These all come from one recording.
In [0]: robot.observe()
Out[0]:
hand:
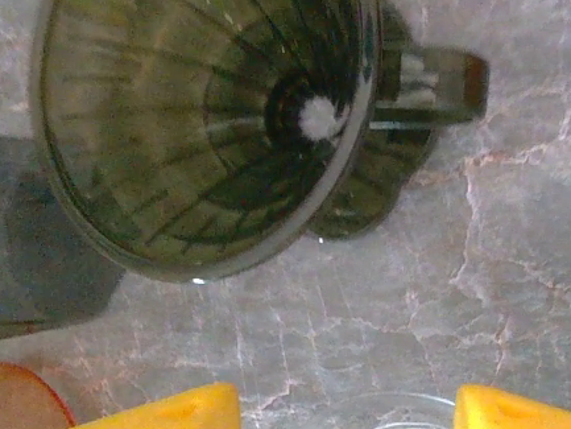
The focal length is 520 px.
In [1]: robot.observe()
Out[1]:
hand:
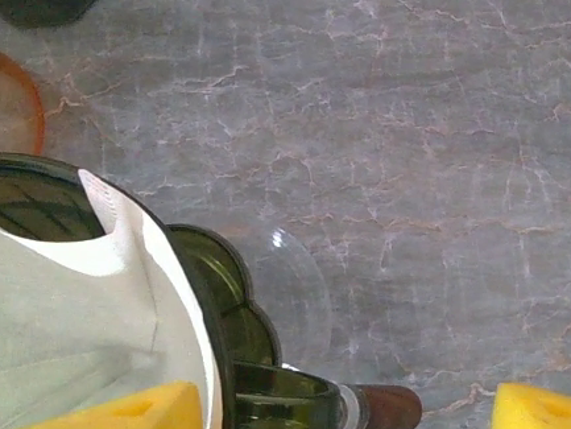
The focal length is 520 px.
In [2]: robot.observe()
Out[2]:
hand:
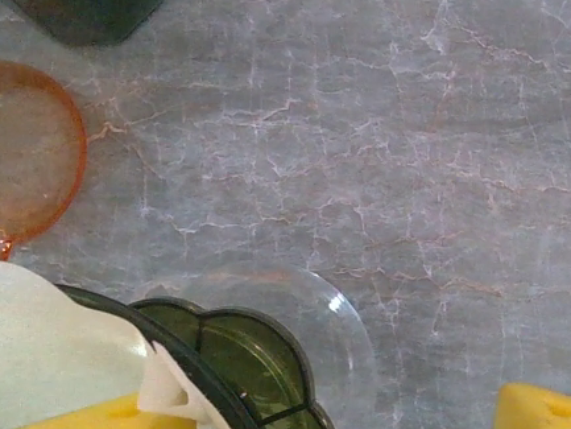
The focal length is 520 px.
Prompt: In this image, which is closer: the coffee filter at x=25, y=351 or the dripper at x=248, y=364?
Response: coffee filter

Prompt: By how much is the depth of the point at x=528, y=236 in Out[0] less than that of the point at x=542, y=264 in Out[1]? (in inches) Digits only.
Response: 4.0

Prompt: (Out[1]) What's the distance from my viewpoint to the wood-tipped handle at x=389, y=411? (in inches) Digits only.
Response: 8.4

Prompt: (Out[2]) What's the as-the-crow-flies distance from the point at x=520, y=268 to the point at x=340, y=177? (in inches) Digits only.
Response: 4.1

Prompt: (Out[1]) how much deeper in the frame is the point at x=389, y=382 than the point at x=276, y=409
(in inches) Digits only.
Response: 6.4

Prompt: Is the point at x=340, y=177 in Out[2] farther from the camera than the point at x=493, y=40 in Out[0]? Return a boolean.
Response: True

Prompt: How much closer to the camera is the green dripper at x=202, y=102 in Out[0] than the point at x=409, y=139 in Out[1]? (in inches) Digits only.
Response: 4.4

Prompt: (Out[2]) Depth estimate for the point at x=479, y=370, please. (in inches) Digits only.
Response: 9.9

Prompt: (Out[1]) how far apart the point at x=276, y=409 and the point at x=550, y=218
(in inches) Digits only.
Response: 8.7

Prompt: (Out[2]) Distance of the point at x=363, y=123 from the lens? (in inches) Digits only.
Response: 10.8

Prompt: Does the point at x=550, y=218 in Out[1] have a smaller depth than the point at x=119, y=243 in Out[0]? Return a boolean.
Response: False

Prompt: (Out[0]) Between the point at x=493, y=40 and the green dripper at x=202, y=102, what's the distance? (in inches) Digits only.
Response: 4.0

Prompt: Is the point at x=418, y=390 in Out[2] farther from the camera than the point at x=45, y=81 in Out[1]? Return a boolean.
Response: False

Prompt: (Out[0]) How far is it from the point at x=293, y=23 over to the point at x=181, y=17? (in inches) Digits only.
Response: 1.4

